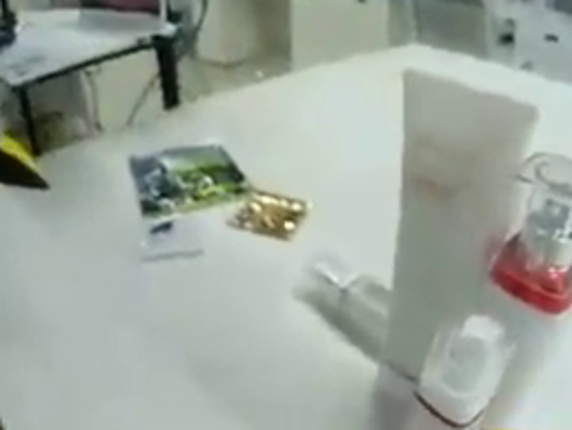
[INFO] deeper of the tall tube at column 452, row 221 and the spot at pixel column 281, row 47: the spot at pixel column 281, row 47
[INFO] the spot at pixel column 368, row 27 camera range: 259 centimetres
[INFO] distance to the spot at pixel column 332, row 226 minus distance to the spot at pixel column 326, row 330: 11 centimetres
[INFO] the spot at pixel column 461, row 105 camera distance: 18 centimetres
